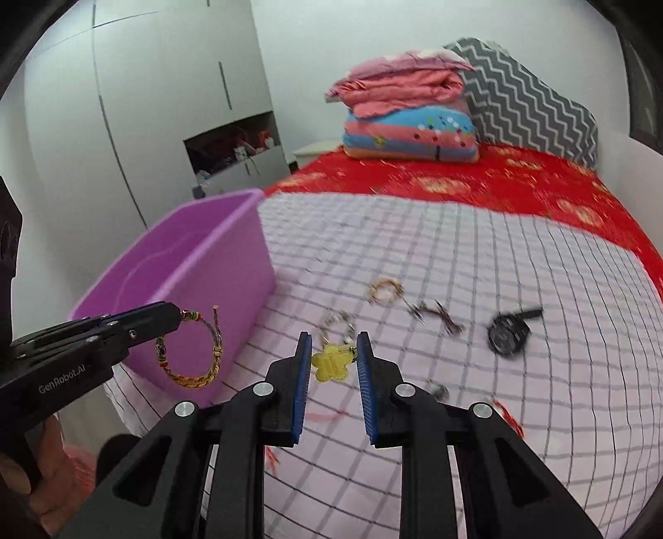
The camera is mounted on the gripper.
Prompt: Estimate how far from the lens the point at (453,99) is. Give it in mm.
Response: Approximately 806 mm.

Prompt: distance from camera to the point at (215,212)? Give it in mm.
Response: Approximately 455 mm.

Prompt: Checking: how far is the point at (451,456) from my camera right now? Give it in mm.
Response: Approximately 209 mm.

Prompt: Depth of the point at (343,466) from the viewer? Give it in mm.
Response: Approximately 236 mm.

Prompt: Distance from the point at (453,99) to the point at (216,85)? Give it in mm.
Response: Approximately 1729 mm.

